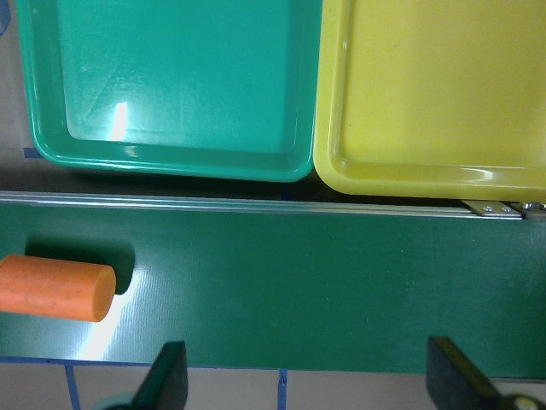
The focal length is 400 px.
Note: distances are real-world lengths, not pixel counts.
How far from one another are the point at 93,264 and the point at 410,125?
0.294m

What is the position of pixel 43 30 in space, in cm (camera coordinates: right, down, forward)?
(-19.3, -14.5, 32.8)

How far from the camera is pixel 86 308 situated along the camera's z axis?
301mm

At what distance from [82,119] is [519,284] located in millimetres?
404

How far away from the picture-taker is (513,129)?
1.157ft

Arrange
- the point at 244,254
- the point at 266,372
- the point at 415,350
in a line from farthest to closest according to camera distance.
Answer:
the point at 266,372 → the point at 415,350 → the point at 244,254

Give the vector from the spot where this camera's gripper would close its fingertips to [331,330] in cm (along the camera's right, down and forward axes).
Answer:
(3.7, 5.0, 18.1)

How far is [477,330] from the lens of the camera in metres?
0.337

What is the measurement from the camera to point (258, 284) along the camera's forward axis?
330mm

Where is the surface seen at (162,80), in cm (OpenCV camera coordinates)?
(-9.9, -10.9, 34.9)

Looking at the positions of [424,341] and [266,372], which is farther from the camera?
[266,372]

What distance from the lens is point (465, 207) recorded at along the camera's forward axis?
33.4cm

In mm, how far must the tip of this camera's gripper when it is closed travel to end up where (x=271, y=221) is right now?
160

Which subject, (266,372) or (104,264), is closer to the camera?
(104,264)

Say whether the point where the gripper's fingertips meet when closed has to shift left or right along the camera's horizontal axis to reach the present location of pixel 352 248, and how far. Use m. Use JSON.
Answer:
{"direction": "right", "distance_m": 0.051}

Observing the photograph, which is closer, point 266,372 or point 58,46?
point 58,46

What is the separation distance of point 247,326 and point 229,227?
9.2cm

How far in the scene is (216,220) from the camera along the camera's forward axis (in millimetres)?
314

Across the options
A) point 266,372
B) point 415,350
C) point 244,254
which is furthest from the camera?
point 266,372

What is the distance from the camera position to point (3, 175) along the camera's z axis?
0.382m

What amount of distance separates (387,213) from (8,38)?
0.356 meters

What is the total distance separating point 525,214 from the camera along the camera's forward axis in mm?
309

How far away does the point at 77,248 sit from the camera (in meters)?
0.327

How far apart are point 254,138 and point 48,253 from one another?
200mm

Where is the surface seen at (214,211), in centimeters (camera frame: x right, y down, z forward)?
(-4.7, 0.5, 31.2)

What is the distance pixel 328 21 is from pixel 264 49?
0.195ft

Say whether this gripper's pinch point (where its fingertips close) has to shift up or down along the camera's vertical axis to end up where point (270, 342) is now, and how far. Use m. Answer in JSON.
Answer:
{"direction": "down", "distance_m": 0.062}
